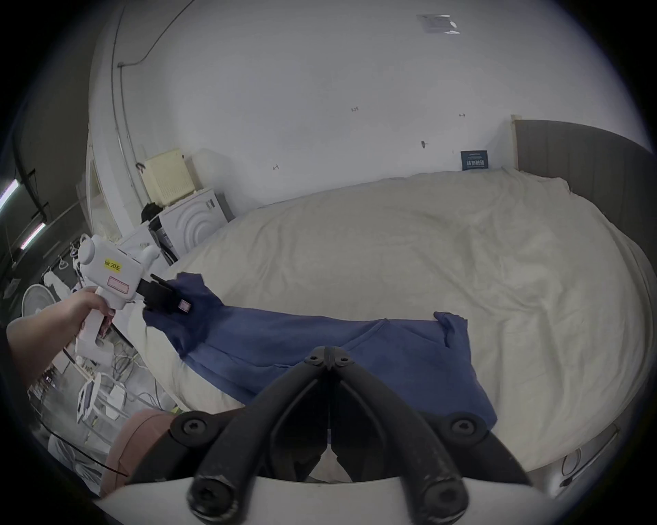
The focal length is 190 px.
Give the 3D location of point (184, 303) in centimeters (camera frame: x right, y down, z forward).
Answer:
(-26.1, 7.3, 28.5)

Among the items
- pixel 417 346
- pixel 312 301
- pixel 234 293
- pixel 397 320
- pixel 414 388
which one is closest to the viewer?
pixel 414 388

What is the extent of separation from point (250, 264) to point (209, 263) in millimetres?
289

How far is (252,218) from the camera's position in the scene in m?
1.115

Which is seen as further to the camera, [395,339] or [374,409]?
[395,339]

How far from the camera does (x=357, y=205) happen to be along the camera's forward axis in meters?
0.719

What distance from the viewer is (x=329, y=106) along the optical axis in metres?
0.910

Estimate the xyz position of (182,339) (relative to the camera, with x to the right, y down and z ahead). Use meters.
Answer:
(-0.256, 0.135, 0.262)

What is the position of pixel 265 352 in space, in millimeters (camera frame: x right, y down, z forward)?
(-101, 144, 280)

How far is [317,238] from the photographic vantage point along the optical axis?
0.566 meters

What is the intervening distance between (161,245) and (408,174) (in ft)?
5.531

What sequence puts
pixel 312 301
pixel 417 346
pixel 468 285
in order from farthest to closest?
pixel 312 301 > pixel 468 285 > pixel 417 346

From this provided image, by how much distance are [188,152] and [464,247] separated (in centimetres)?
218.6

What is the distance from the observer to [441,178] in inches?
30.63

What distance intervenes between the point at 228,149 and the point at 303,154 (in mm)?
677

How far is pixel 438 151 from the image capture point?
34.56 inches

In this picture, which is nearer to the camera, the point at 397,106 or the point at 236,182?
the point at 397,106

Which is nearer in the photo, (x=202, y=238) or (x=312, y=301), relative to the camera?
(x=312, y=301)

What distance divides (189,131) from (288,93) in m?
1.087

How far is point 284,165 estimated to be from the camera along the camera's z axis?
1224 mm

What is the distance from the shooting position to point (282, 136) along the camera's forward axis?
1.100 m

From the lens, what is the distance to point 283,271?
0.468 metres

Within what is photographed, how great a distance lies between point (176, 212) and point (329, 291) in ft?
4.391
